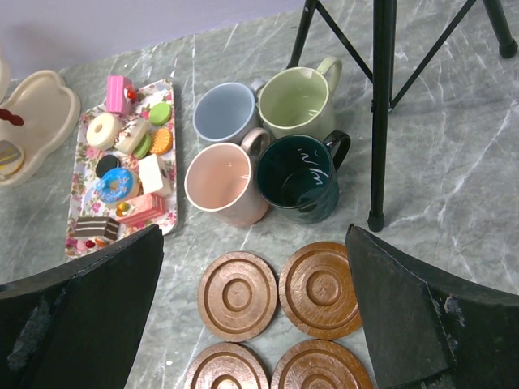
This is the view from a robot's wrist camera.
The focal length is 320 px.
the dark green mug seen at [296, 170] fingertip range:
27.1cm
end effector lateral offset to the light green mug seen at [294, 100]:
right: 4.2cm
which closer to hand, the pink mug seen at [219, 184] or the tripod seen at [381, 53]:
the tripod
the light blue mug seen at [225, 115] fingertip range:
30.9cm
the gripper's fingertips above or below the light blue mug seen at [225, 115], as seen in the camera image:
below
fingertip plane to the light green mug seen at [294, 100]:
28.4cm
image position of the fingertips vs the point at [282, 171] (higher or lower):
lower
